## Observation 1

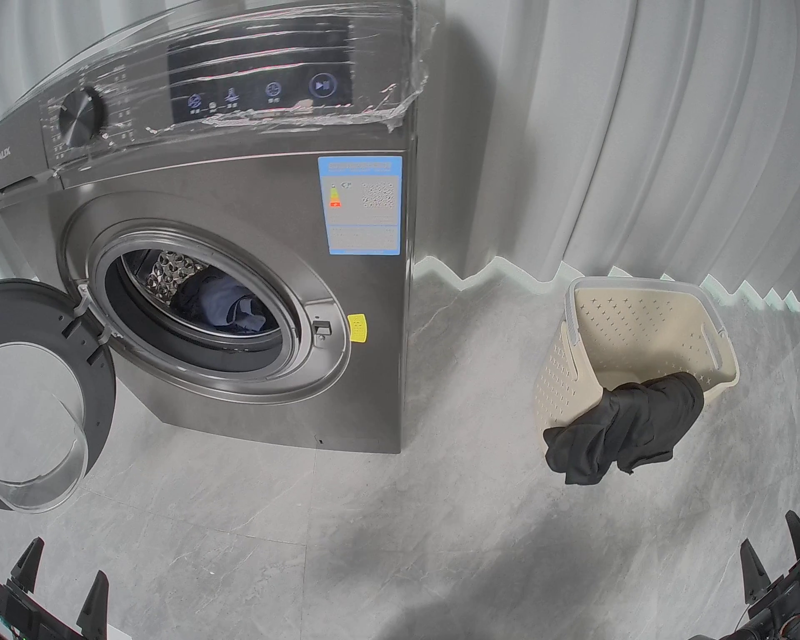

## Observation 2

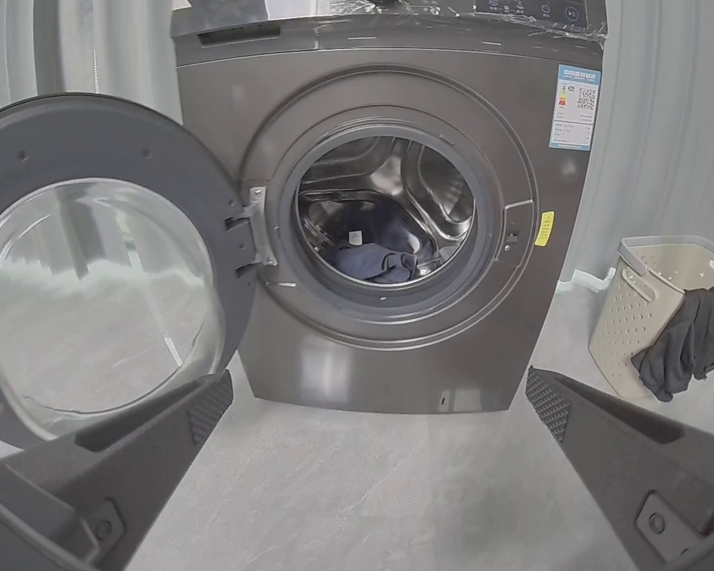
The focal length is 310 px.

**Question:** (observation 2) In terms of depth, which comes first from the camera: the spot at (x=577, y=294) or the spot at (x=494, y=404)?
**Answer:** the spot at (x=494, y=404)

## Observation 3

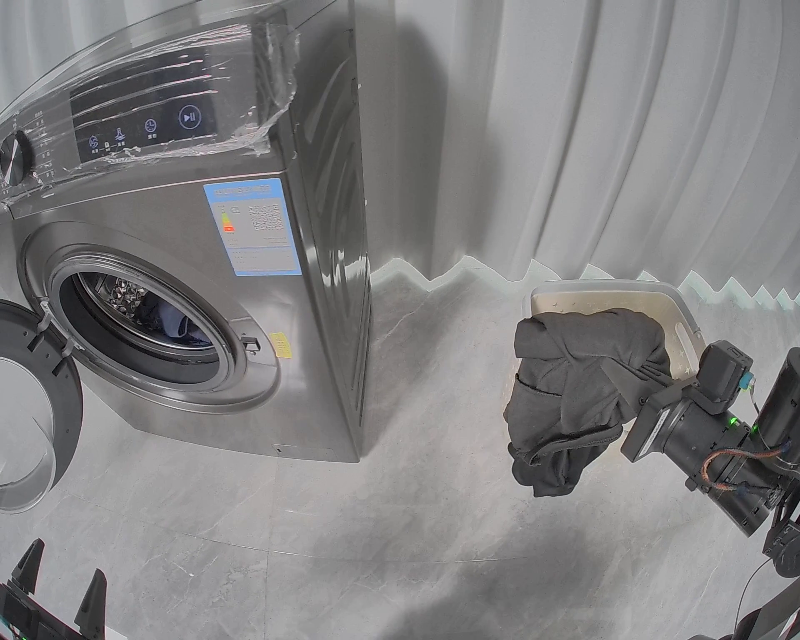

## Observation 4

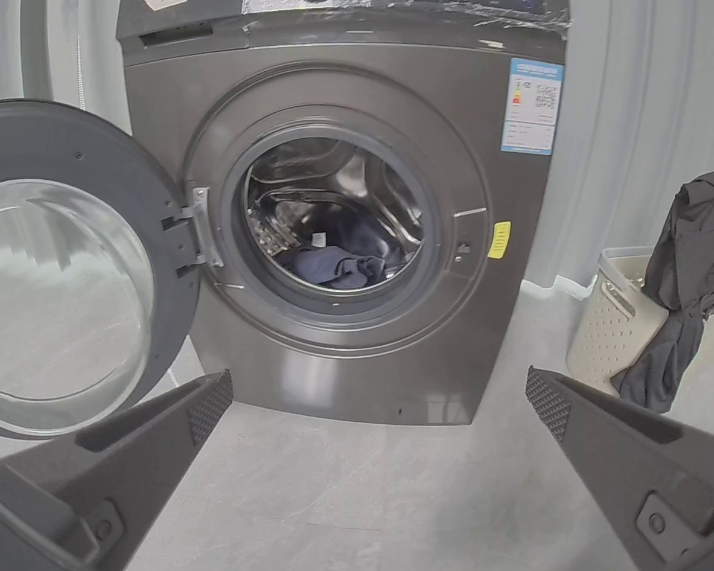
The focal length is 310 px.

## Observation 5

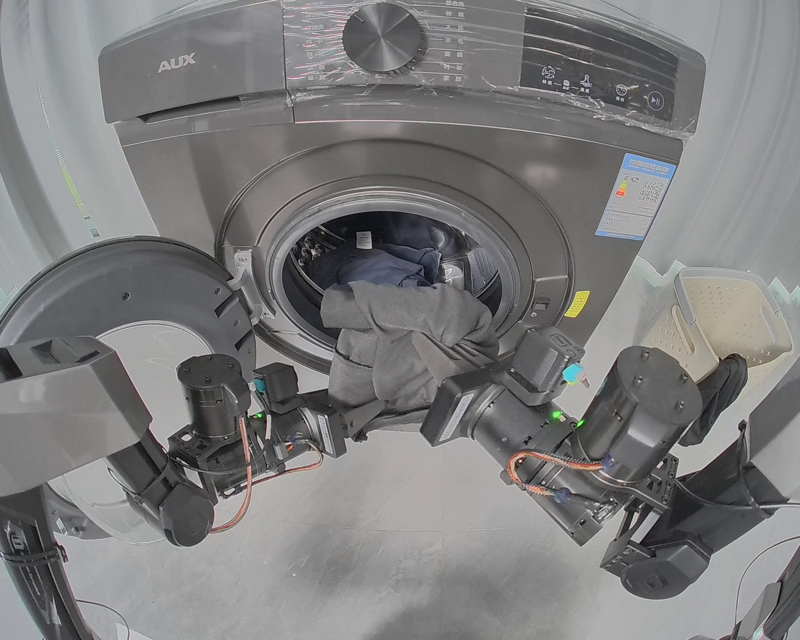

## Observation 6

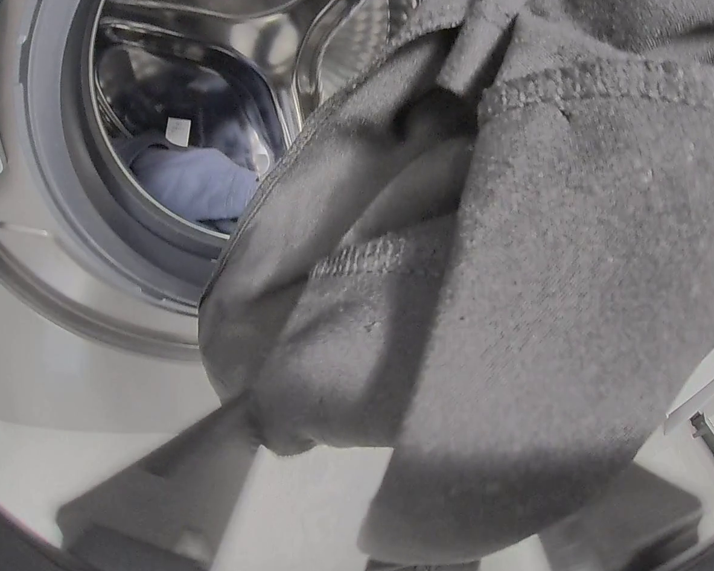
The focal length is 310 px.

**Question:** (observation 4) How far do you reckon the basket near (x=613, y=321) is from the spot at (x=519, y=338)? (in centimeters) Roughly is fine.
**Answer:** 35 cm

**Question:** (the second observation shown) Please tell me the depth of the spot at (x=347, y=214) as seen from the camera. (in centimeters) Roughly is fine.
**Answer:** 81 cm

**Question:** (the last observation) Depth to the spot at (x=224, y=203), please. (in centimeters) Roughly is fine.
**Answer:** 28 cm

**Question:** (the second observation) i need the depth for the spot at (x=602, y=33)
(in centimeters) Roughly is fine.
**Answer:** 24 cm

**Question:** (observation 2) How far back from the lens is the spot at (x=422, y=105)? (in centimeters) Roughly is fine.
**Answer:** 35 cm

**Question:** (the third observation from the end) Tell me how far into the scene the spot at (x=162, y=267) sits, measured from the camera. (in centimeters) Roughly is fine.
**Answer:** 41 cm

